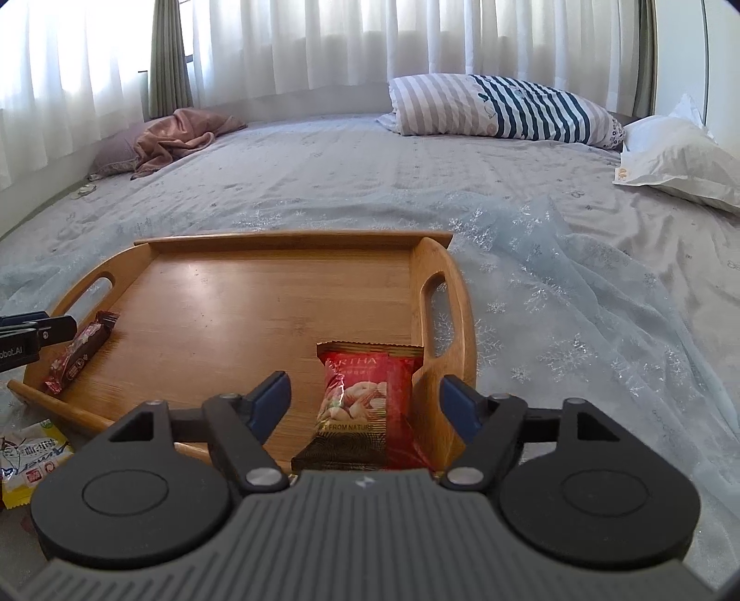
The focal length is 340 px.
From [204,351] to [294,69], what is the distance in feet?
5.04

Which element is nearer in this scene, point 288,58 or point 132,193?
point 132,193

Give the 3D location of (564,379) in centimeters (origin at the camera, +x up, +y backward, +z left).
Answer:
(-5.6, -20.1, -13.3)

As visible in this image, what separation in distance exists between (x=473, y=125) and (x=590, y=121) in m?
0.47

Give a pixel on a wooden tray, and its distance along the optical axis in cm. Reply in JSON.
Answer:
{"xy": [241, 287], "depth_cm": 29.9}

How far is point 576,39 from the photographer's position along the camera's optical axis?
101.7cm

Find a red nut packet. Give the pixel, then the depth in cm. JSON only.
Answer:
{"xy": [361, 407], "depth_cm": 13.1}

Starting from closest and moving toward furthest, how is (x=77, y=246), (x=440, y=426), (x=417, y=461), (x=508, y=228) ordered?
1. (x=417, y=461)
2. (x=440, y=426)
3. (x=508, y=228)
4. (x=77, y=246)

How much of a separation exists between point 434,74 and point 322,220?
1.03 meters

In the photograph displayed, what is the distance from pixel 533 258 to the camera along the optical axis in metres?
0.30

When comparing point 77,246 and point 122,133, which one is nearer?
point 77,246

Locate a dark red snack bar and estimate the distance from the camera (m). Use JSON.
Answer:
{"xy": [79, 349], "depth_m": 0.213}

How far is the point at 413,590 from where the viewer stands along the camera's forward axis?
3.2 cm

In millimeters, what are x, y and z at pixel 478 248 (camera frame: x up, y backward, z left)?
(51, -348, -117)

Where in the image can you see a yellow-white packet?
(28, 456)

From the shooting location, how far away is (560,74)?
114.3 cm

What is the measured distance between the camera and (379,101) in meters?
1.38

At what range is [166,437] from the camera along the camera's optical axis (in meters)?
0.07

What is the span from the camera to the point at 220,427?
0.242ft

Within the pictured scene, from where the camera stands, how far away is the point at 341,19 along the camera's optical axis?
3.795 ft

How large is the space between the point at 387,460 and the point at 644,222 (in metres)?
0.59
